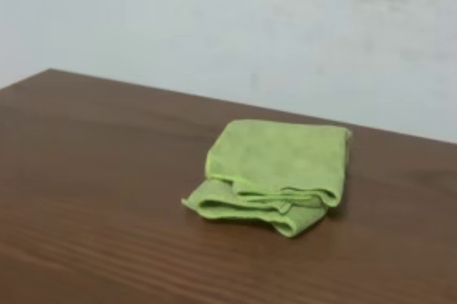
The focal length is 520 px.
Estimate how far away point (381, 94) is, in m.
0.64
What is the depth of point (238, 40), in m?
0.67
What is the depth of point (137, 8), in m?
0.69
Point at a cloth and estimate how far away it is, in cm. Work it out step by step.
Pixel: (274, 177)
Opposite edges: (204, 170), (343, 184)
Span in the image = √((343 - 204)² + (184 - 170)²) = 140 px
Actual span ≈ 12.1 cm
Depth = focal length × actual span / span in the image = 520 × 12.1 / 140 = 44.9 cm
